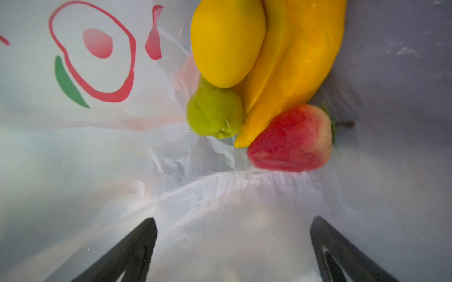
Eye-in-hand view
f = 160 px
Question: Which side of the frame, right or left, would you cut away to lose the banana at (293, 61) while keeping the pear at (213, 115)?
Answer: right

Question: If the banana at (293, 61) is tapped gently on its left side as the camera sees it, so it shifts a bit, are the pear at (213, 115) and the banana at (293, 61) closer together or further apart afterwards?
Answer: further apart

